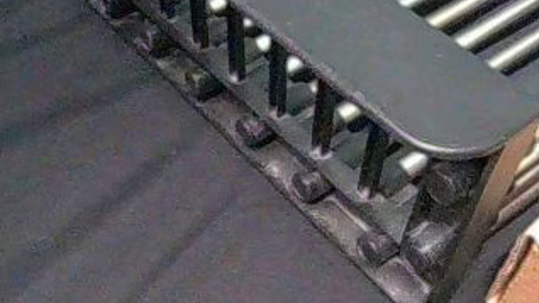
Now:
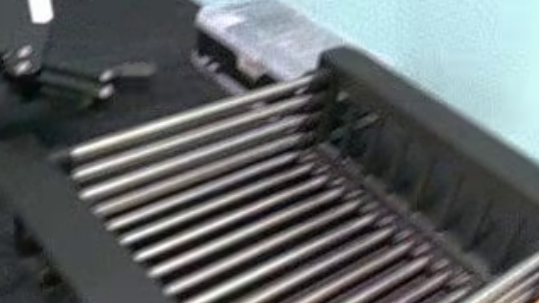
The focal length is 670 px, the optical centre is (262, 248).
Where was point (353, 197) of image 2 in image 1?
out of view
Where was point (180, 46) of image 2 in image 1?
out of view
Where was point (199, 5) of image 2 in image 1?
out of view
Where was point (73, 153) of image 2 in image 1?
out of view
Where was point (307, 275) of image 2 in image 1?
out of view
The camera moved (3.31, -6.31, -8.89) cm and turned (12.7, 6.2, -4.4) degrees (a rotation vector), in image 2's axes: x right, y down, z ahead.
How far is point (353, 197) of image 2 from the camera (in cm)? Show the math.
Match in image 1: out of view, so can't triangulate
Depth by eye ≈ 46.7 cm
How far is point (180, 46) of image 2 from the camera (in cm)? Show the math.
Match in image 1: out of view, so can't triangulate
Depth by eye ≈ 62.8 cm
